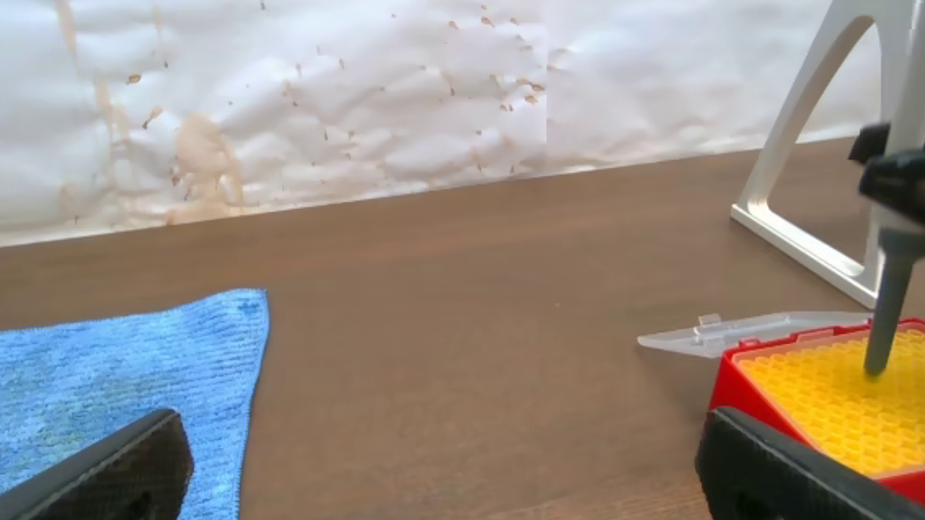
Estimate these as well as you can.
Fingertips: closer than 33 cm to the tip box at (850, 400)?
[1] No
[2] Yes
[2] Yes
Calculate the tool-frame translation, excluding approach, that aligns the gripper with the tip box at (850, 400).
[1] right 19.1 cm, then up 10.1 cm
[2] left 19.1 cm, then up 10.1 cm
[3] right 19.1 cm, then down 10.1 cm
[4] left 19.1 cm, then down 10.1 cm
[3] right 19.1 cm, then down 10.1 cm
